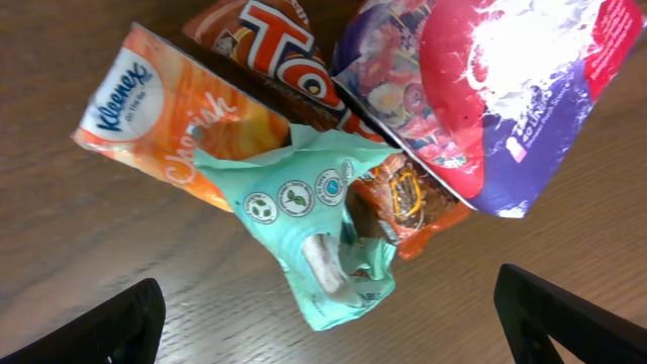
Input: How far sideways must you move the gripper to be aligned with the orange packet near (160, 96) (centimeters)?
Output: 6.5 cm left
Input: How far does the hand have to reach forward to get level with the orange packet near (160, 96) (centimeters)?
Output: 6.1 cm
